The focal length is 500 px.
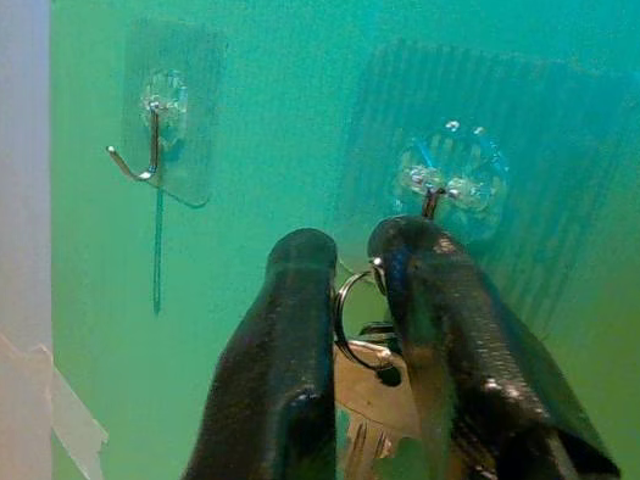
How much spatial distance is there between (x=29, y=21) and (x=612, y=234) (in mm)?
239

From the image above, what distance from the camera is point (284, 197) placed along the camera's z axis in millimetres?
139

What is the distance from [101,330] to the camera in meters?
0.216

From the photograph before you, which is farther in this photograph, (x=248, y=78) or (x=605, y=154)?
(x=248, y=78)

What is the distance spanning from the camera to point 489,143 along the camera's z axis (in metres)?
0.102

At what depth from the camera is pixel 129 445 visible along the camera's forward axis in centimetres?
22.1

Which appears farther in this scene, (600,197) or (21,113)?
(21,113)

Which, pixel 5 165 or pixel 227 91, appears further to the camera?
pixel 5 165

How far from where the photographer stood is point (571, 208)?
9.6 cm

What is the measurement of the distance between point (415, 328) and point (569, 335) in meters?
0.040

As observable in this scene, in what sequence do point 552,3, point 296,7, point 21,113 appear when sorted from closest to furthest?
point 552,3
point 296,7
point 21,113

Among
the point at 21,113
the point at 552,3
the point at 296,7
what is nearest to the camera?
the point at 552,3

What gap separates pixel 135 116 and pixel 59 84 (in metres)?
0.059

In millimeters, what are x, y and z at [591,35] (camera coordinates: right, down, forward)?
(49, -37, 88)

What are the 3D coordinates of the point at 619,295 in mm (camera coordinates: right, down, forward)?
(58, 11, 95)

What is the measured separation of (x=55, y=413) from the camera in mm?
275

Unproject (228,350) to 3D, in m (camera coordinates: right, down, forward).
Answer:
(-0.013, 0.015, 0.069)

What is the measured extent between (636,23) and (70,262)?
0.224 meters

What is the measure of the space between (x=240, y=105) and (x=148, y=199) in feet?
0.187

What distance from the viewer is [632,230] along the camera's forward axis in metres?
0.091

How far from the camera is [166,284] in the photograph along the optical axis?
0.591 ft

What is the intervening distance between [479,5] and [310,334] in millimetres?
75

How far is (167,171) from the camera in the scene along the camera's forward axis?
167 mm
